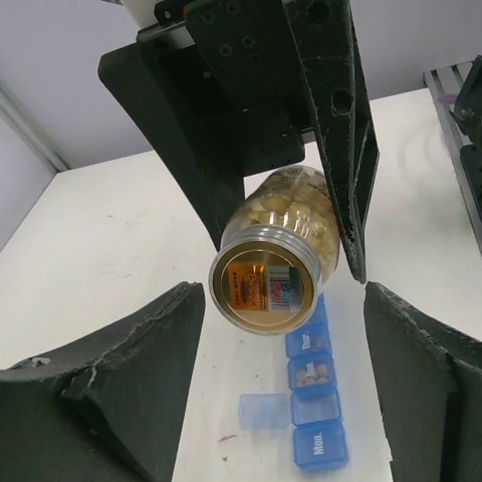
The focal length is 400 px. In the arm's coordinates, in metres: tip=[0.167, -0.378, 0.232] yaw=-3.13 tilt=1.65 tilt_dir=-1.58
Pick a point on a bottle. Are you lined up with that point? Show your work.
Bottle: pixel (273, 264)
Going straight down, the gripper lands at: (281, 292)
Gap right in the image ≈ 0.004 m
Gap up in the image ≈ -0.003 m
Image right, in the arm's axes = (cos(yaw), sin(yaw)) = (cos(-3.13), sin(-3.13)) = (-1.000, -0.012)
Image up, in the arm's axes = (-sin(yaw), cos(yaw)) = (0.012, -1.000)
Move = gap right * image right + gap up * image up = 0.004 * (-1.000, -0.012) + (-0.003) * (0.012, -1.000) = (-0.004, 0.003) m
Target = tip + move = (0.167, -0.378) + (-0.004, 0.003) = (0.163, -0.375) m
Distance to move = sqrt((-0.004)^2 + 0.003^2) = 0.005 m
Lined up (within 0.02 m)? 0.005 < 0.02, so yes
